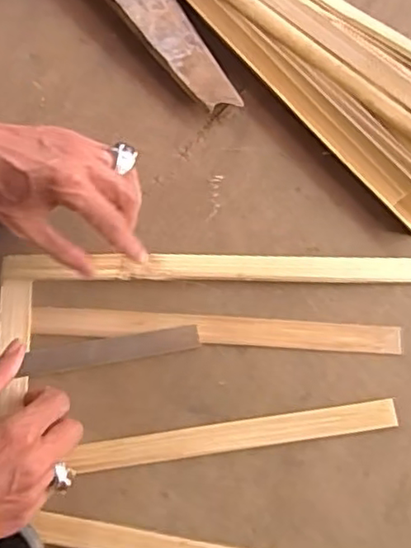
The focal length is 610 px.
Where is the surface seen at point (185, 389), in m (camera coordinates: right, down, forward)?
(-0.016, 0.088, 0.506)

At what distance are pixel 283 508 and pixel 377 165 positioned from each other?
27.9 centimetres

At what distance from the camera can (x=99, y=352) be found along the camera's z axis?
50.7 centimetres

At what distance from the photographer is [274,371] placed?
504mm

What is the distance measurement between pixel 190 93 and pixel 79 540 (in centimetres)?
36.0

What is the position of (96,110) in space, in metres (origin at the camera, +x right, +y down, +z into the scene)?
(-0.098, -0.149, 0.532)

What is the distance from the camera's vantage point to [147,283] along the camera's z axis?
1.686 feet

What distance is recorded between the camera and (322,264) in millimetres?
509

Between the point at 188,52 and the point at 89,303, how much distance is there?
23.0 centimetres

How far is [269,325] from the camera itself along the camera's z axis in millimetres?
507

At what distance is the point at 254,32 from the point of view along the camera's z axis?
506 millimetres

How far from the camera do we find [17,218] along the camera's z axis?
0.423m

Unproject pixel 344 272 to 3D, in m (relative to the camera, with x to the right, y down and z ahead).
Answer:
(0.114, -0.004, 0.508)

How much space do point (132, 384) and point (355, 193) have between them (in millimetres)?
241

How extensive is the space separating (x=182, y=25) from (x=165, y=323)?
257 millimetres

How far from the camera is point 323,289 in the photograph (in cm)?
50.8

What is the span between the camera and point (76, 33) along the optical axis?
0.533 meters
